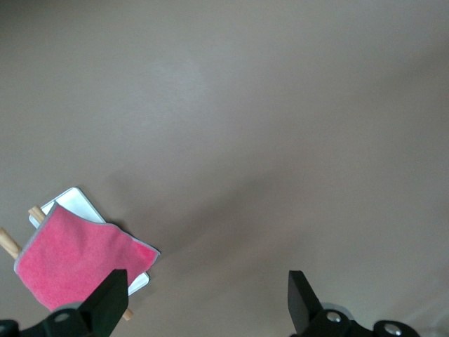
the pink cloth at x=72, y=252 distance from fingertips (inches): 14.0
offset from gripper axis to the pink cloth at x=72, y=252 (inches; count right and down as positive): (-9.2, 3.4)
